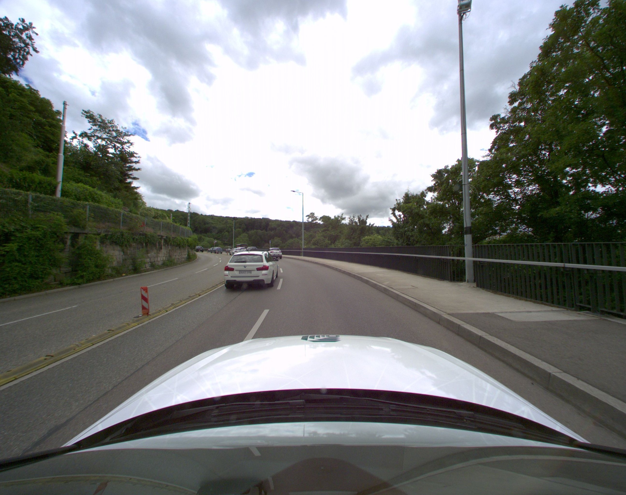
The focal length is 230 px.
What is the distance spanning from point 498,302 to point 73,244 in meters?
16.1

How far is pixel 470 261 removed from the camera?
25.4 feet

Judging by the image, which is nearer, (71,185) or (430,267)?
(430,267)

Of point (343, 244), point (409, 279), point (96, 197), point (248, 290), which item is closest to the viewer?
point (248, 290)

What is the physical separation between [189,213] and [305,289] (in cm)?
4072

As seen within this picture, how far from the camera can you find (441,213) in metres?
12.4

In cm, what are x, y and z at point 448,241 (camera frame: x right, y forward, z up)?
(752, 1348, 27)

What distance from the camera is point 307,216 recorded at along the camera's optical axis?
4766 centimetres

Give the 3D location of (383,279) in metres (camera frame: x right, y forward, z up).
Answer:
(2.62, 9.30, -1.32)

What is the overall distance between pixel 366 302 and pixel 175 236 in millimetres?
22664

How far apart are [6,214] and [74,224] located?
2.47 metres

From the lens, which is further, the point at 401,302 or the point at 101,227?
the point at 101,227

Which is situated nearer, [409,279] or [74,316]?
[74,316]

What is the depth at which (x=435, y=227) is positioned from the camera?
12.7m

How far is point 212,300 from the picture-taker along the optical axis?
724 centimetres

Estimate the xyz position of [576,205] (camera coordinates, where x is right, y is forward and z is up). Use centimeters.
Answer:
(768, 693, 119)

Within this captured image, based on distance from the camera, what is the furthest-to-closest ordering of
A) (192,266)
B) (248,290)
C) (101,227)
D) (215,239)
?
(215,239) > (192,266) > (101,227) > (248,290)

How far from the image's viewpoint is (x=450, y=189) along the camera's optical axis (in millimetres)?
11217

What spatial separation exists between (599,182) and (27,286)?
22.1 m

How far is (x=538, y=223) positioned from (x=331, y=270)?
10401 millimetres

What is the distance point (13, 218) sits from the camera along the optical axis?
8.41m

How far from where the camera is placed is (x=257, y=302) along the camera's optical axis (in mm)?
6659

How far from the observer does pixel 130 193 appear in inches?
1250
